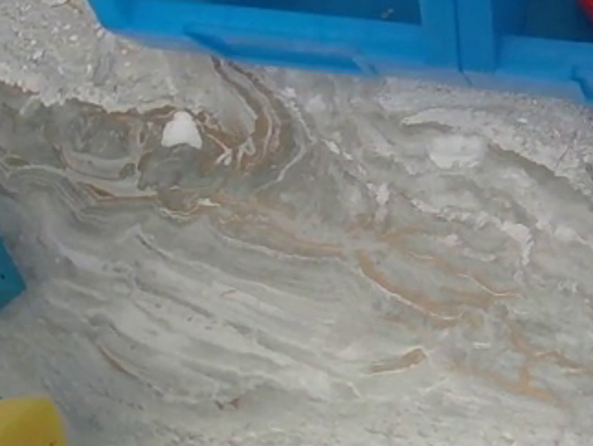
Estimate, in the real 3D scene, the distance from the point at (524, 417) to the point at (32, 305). 241 mm.
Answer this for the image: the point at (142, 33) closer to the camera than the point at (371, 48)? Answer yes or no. No.
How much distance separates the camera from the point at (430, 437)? 300 mm.
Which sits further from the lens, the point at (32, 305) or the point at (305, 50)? The point at (32, 305).
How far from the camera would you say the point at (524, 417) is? 285 mm.
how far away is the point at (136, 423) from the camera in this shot 352 mm.
